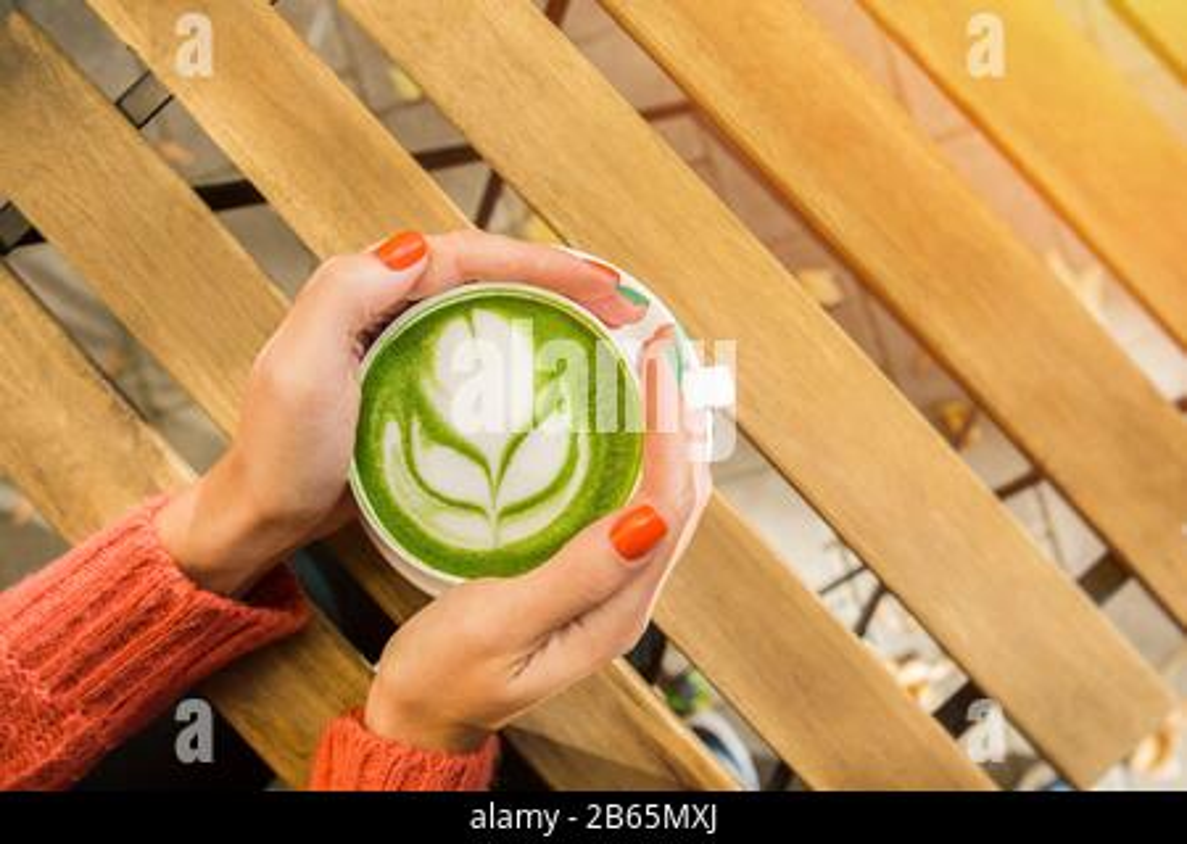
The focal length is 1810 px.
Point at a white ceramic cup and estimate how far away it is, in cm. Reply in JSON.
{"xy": [618, 338], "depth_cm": 51.5}
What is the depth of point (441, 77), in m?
0.574
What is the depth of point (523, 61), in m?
0.574
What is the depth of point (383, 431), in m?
0.523
